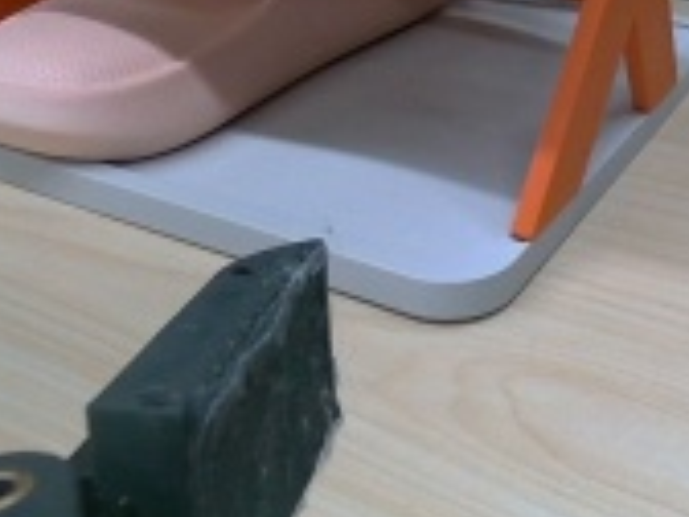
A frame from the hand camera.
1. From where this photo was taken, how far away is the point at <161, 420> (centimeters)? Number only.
7.0
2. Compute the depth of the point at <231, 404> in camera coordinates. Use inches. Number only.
3.0
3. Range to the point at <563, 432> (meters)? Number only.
0.206
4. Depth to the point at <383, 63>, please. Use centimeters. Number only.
37.8
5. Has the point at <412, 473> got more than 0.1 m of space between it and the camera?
yep
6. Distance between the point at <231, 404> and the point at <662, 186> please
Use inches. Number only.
10.1
